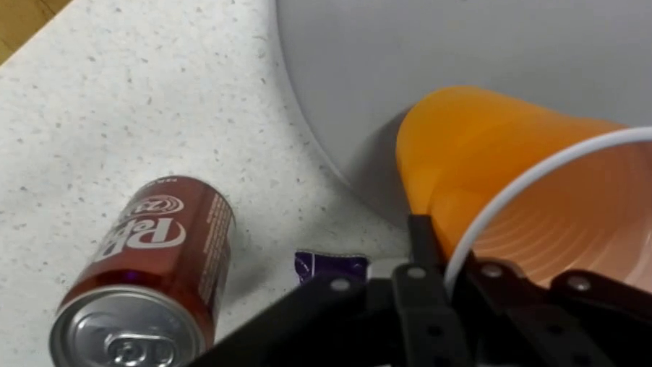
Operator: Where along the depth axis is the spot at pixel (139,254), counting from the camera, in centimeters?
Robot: 19.6 cm
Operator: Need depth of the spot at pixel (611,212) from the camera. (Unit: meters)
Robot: 0.183 m
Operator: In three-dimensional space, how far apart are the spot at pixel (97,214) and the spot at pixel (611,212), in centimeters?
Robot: 24.0 cm
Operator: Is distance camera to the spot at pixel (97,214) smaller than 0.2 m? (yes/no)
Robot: no
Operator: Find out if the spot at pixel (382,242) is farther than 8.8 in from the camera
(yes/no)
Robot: yes
